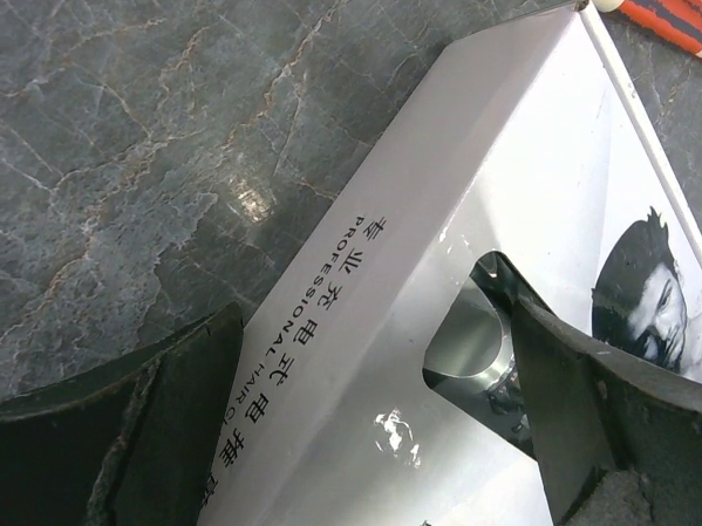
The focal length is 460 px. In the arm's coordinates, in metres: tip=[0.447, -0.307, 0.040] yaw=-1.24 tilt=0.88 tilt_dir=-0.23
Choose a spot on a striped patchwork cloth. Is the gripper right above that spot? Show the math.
Striped patchwork cloth: at (699, 12)
Where the gripper would land: (376, 314)
Gap right in the image ≈ 0.227 m
Gap up in the image ≈ 0.136 m
Image right, in the arm's axes = (cos(yaw), sin(yaw)) = (cos(-1.24), sin(-1.24)) = (0.325, -0.946)
Image up, in the arm's axes = (-sin(yaw), cos(yaw)) = (0.946, 0.325)
Move = gap right × image right + gap up × image up = 0.227 × (0.325, -0.946) + 0.136 × (0.946, 0.325) = (0.202, -0.171) m
Target = tip + move = (0.447, -0.307) + (0.202, -0.171) = (0.649, -0.478) m
Length of the move = √(0.202² + (-0.171)²) = 0.265 m
Lined up (within 0.02 m)? 0.265 ≥ 0.02, so no
